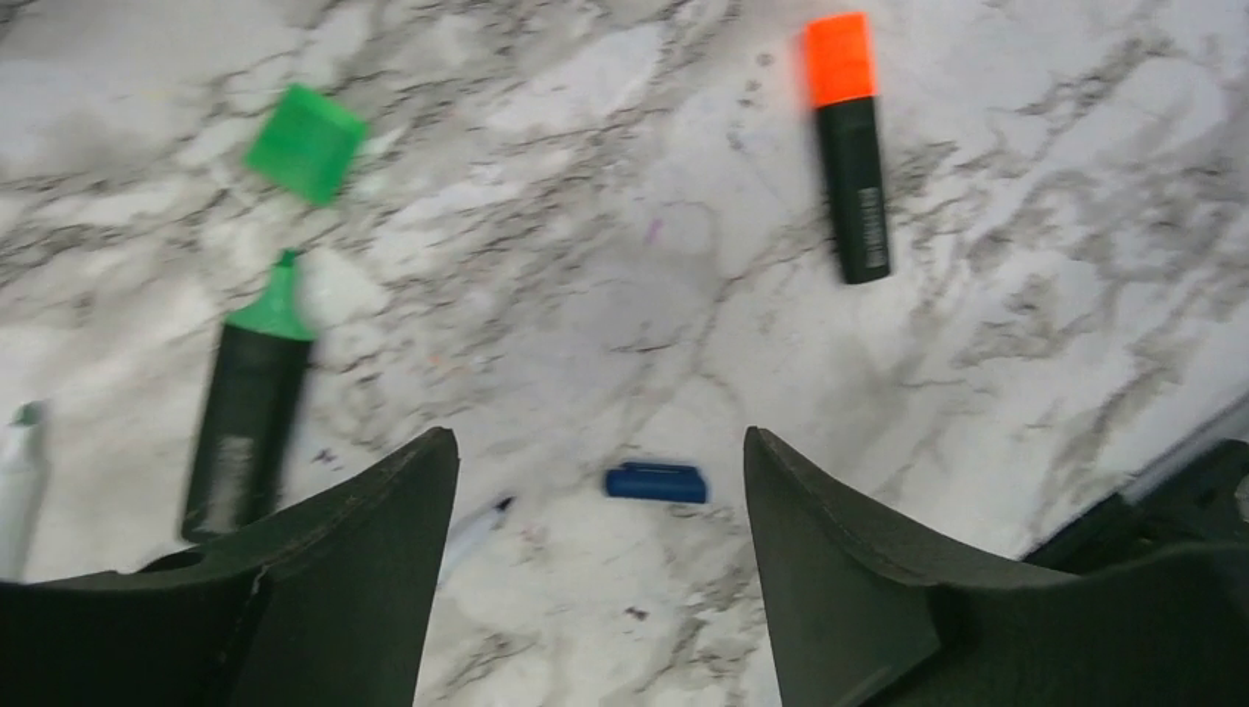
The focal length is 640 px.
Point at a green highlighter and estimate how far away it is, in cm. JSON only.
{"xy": [267, 339], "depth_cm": 19.7}
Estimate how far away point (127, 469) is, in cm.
20.3
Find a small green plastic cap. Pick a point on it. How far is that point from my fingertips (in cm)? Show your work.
Where the fingertips would meet: at (599, 441), depth: about 14.9 cm
Small green plastic cap: at (310, 139), depth: about 19.7 cm
Ahead = object depth - fingertip depth = 19.7 - 14.9 = 4.8 cm
Right of the fingertips: about -9.2 cm
Down from the fingertips: about -8.8 cm
Total distance = sqrt(ahead^2 + right^2 + down^2) = sqrt(4.8^2 + (-9.2)^2 + (-8.8)^2) = 13.6 cm
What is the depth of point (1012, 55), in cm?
29.1
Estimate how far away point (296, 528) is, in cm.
8.8
